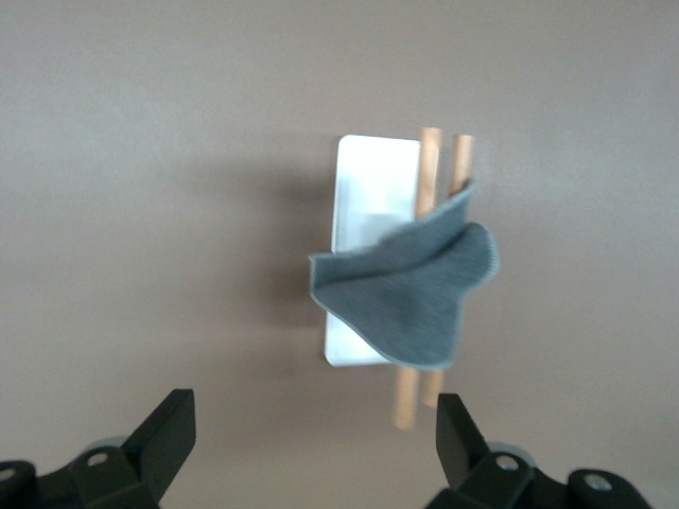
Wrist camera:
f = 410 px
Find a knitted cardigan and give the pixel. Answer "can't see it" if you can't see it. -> can't see it
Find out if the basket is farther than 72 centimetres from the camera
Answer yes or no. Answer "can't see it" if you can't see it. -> can't see it
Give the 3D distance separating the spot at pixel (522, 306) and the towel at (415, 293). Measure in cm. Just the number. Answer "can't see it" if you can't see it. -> 25.1
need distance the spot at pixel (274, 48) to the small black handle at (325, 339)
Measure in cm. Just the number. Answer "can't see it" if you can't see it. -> can't see it
